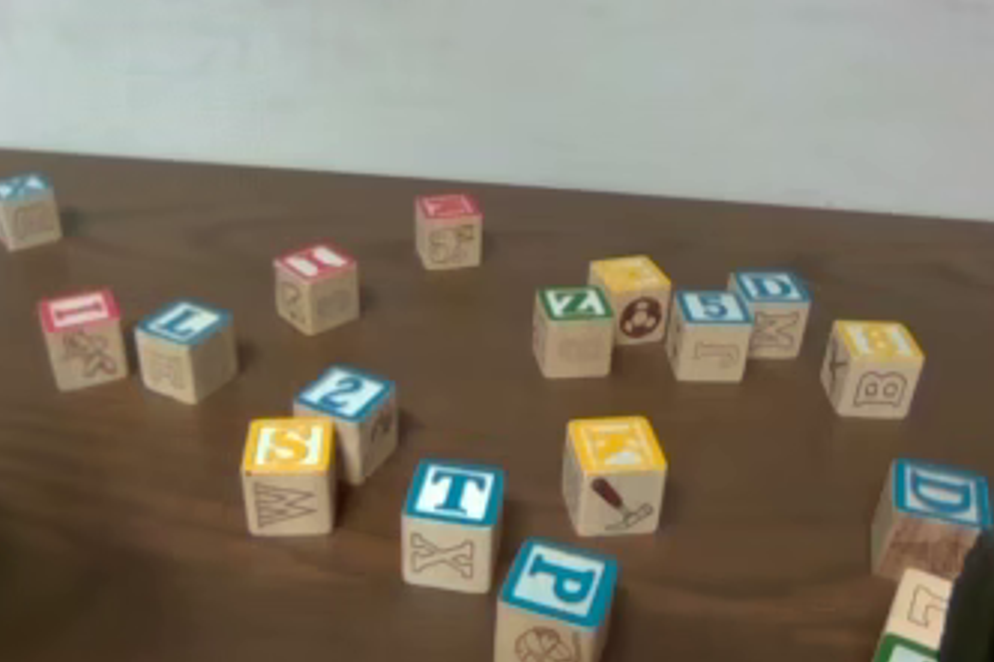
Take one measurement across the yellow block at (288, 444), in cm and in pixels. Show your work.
Physical size ≈ 3.0 cm
Edges: (247, 444), (333, 444)
Size in the image = 333 − 247 = 86 px
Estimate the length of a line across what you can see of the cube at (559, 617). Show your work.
Physical size ≈ 3.2 cm
Edges: (498, 602), (606, 629)
Size in the image = √((606 − 498)² + (629 − 602)²) = 111 px
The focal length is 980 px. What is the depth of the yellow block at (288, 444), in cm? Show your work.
Distance from the camera = focal length × physical size ÷ size in the image = 980 × 3.0 ÷ 86 = 34.2 cm
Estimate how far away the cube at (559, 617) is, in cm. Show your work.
Distance from the camera = focal length × physical size ÷ size in the image = 980 × 3.2 ÷ 111 = 28.3 cm
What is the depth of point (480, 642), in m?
0.309
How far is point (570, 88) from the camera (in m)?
0.584
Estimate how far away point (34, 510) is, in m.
0.356
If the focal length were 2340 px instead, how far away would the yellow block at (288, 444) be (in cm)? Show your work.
Distance from the camera = focal length × physical size ÷ size in the image = 2340 × 3.0 ÷ 86 = 81.6 cm
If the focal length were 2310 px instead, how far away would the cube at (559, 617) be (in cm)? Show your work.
Distance from the camera = focal length × physical size ÷ size in the image = 2310 × 3.2 ÷ 111 = 66.6 cm
